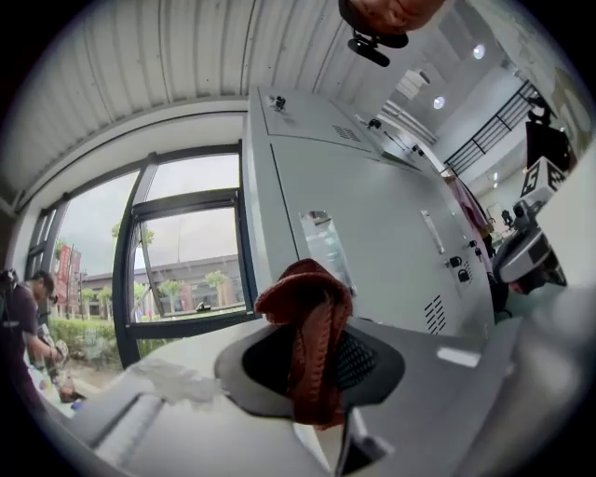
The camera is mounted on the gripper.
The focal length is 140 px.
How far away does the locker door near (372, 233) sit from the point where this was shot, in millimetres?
185 mm

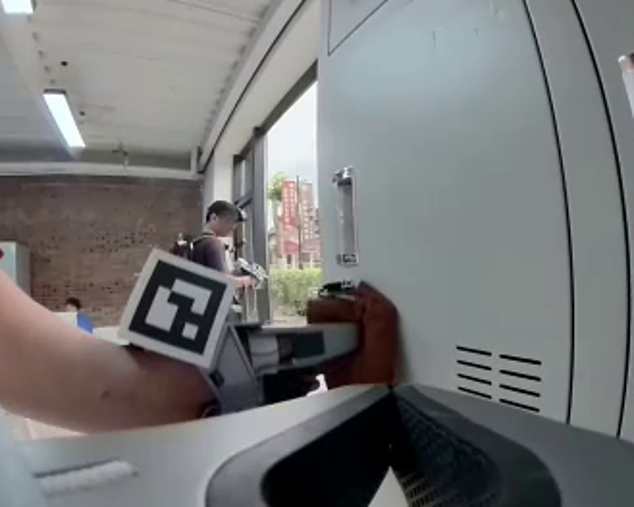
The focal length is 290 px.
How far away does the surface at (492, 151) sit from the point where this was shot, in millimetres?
162 mm

